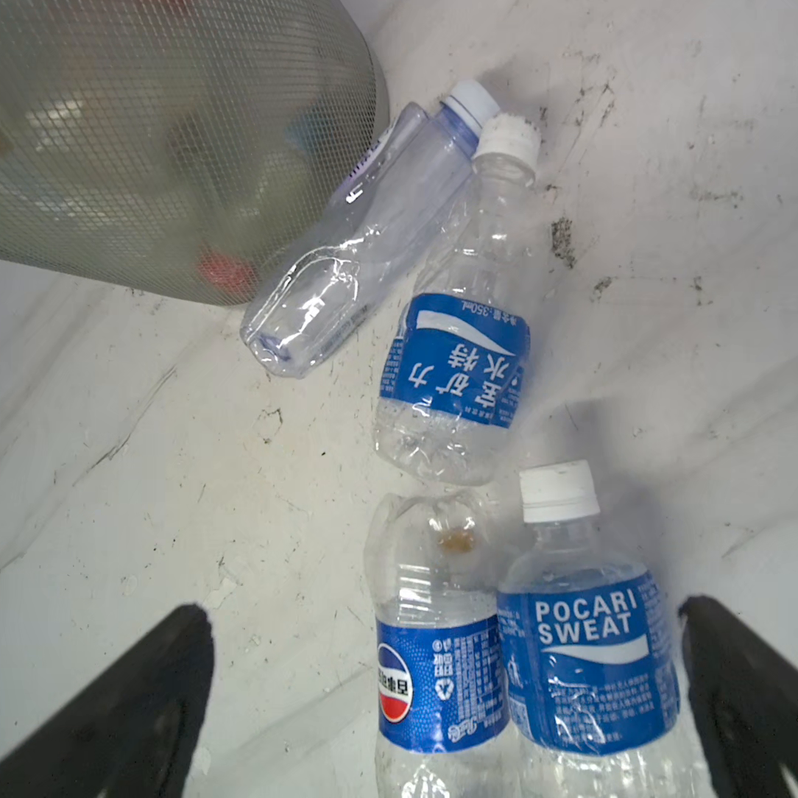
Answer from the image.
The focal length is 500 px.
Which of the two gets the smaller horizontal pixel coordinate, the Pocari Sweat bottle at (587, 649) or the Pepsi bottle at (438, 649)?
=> the Pepsi bottle
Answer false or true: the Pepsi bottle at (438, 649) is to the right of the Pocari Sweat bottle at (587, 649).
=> false
